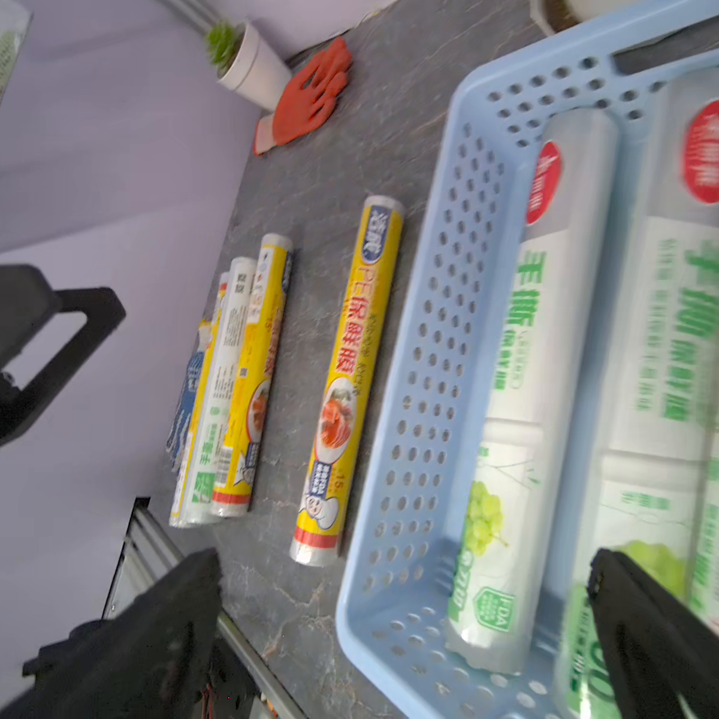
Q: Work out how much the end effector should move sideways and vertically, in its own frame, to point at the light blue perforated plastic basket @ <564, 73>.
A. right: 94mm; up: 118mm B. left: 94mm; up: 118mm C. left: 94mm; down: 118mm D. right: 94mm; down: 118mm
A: A
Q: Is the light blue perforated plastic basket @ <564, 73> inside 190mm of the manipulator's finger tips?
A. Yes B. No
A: B
